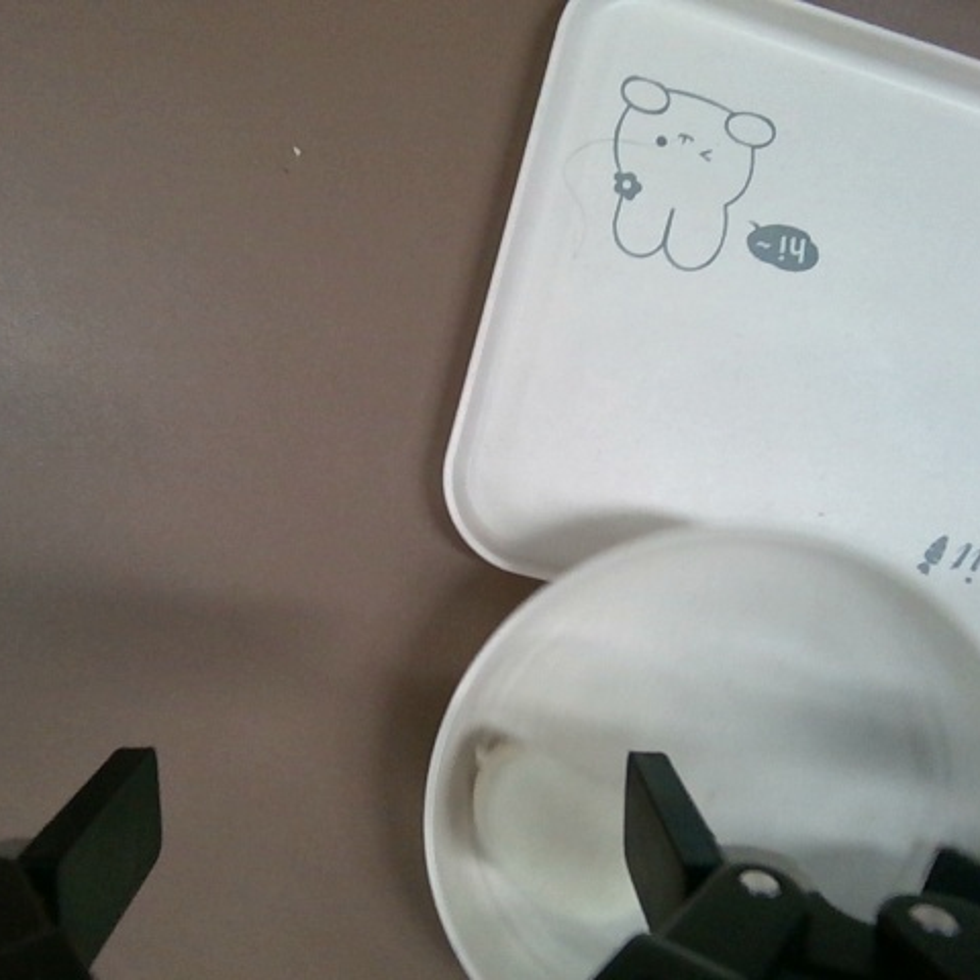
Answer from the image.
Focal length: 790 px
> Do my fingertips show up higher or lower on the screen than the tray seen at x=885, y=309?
In the picture, the fingertips appear lower than the tray seen at x=885, y=309.
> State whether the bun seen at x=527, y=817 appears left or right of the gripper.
Hmm, right.
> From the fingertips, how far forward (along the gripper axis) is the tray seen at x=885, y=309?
The tray seen at x=885, y=309: 14.4 centimetres.
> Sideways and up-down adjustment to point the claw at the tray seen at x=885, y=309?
Jog 17.8 centimetres to the right and 12.2 centimetres up.
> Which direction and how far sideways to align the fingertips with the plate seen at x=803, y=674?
For the plate seen at x=803, y=674: 14.4 centimetres to the right.
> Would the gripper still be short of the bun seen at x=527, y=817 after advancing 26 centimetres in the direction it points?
no
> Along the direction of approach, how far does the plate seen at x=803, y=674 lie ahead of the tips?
Something like 12.7 centimetres.
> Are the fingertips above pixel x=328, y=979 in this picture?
Yes.
